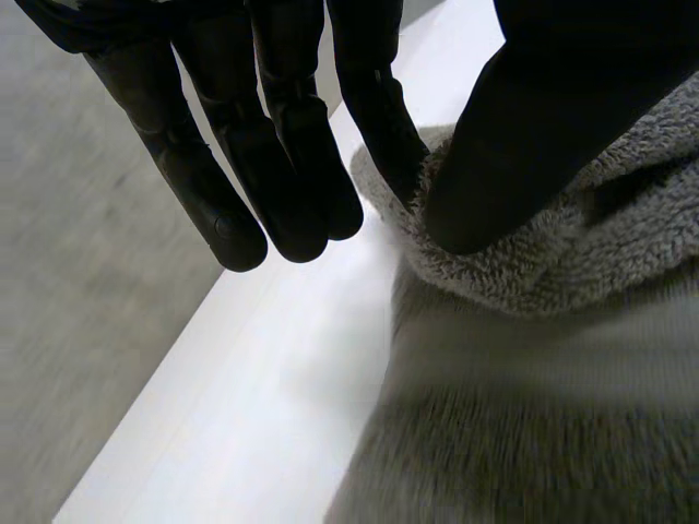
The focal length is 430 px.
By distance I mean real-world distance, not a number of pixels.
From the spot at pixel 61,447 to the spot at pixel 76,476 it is 3.9 centimetres.
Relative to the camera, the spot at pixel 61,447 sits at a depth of 47.3 centimetres.
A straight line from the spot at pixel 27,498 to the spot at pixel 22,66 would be 46.5 centimetres long.
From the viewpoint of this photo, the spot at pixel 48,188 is 47.4 centimetres away.
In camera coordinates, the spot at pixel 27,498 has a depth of 45.3 centimetres.
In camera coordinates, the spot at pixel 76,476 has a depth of 48.0 centimetres.
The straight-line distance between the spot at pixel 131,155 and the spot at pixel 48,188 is 9.9 centimetres.
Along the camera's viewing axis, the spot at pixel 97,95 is 50.7 centimetres out.
